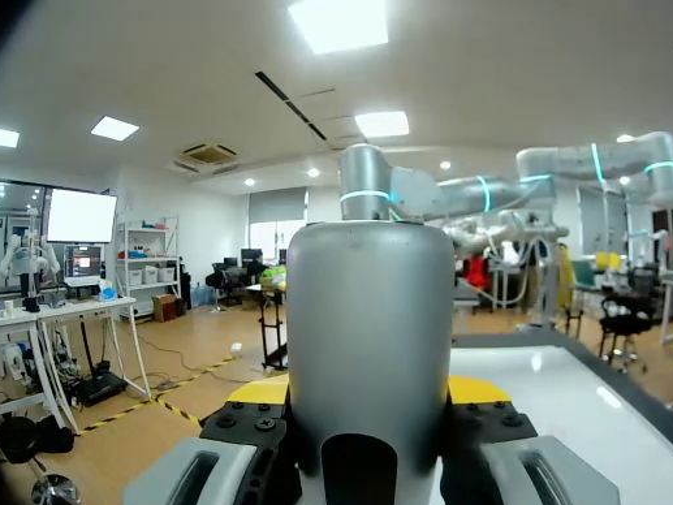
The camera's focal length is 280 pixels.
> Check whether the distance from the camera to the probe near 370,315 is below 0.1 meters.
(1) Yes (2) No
(1) Yes
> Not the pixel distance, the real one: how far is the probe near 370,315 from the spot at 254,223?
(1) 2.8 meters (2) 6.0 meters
(2) 6.0 meters
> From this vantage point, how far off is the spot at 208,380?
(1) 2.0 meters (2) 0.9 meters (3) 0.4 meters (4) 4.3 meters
(1) 2.0 meters
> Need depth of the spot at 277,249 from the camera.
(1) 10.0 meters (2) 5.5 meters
(2) 5.5 meters
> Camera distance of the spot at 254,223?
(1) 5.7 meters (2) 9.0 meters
(1) 5.7 meters
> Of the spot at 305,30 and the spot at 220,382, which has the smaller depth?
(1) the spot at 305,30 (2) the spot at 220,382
(1) the spot at 305,30
